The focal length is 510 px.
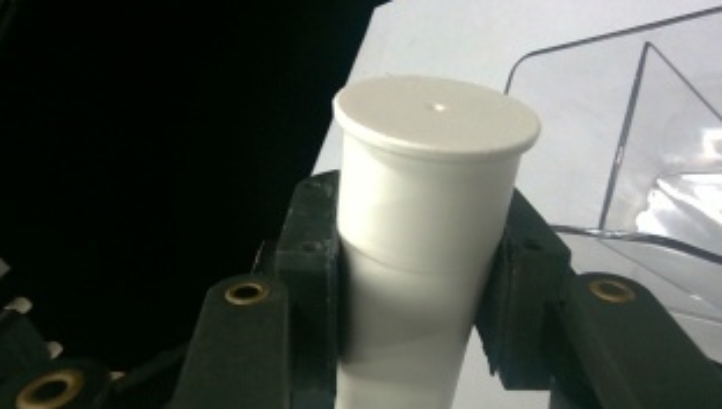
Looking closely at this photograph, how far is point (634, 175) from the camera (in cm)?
23.3

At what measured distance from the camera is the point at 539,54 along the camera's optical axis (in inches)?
6.49

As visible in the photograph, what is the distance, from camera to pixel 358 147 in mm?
70

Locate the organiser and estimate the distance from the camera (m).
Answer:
[702, 138], 0.214 m

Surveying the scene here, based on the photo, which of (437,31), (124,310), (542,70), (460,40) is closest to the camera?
(542,70)

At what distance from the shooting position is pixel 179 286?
3.687ft

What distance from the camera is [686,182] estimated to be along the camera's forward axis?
21.4 cm

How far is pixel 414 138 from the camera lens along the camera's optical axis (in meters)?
0.067

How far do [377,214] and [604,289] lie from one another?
35 millimetres

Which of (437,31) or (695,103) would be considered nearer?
(695,103)

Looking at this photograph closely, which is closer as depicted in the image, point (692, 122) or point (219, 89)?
point (692, 122)

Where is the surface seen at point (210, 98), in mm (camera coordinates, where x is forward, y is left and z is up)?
(1081, 327, 229)

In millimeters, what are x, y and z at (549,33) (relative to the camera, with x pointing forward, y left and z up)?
(310, -117, 107)

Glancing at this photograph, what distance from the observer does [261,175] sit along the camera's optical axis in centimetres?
116.9

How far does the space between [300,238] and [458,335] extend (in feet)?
0.105

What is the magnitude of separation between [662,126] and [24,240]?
1.074 meters

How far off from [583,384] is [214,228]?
1.130m

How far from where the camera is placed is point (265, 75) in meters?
1.128
